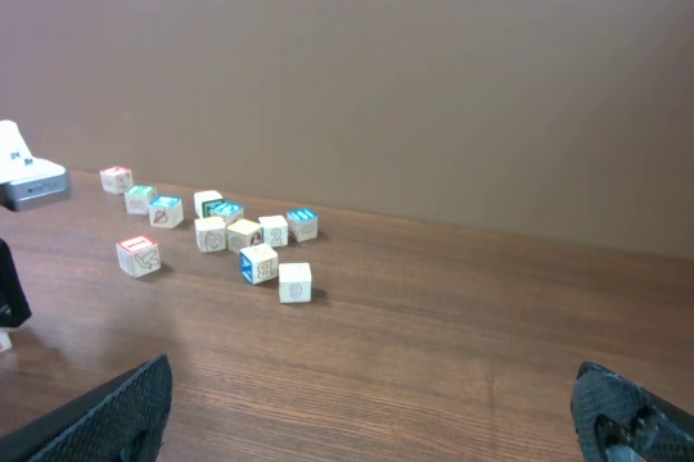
Q: Is the small wooden letter cube @ (294, 271) rightward of where the gripper currently is? True or false?
A: False.
Q: From where this photo was taken, how far away is the small wooden letter cube @ (294, 271)? (Unit: m)
A: 0.417 metres.
